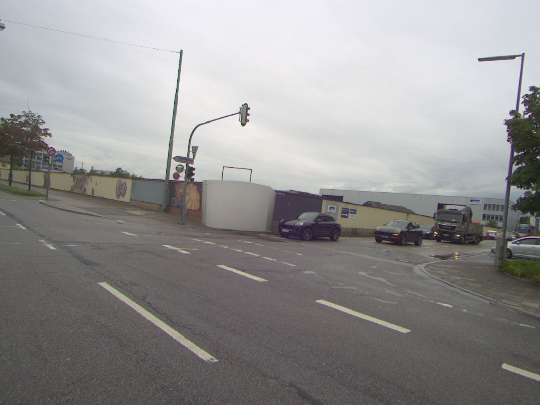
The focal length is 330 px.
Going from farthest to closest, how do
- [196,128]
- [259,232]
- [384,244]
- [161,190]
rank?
[161,190]
[384,244]
[259,232]
[196,128]

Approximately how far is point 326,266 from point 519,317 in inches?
191

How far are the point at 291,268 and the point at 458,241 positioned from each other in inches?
1151

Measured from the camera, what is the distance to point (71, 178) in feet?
130

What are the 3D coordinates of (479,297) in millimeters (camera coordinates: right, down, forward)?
(5205, 2288, 8296)

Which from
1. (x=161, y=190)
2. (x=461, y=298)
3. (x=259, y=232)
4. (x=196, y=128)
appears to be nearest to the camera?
(x=461, y=298)

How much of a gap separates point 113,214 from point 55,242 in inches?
466

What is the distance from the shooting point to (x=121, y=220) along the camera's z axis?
17.1 metres

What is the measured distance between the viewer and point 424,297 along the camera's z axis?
772 centimetres

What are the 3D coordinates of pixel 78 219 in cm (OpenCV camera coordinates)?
(-879, 76, 1519)

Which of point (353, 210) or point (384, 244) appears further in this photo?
point (353, 210)

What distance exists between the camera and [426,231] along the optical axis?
36999mm

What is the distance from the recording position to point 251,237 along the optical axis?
17.0 meters

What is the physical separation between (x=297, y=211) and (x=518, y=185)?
13.1 metres

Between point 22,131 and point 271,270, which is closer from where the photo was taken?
point 271,270

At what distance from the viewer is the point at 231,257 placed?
946 centimetres

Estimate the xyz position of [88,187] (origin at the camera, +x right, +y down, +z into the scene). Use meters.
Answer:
(-19.50, -1.52, 35.53)

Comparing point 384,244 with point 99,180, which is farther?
point 99,180

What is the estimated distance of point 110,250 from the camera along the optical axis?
8091 millimetres

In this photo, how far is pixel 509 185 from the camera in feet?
42.6

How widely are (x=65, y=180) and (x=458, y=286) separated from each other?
146ft

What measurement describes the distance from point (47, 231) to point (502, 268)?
16.1m

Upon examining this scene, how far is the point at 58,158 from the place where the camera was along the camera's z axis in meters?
25.5
